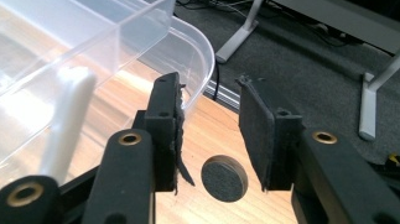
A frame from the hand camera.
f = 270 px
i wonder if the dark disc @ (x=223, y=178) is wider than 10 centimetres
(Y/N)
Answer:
N
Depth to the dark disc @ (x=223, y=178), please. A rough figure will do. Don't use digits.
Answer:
twenty-eight centimetres
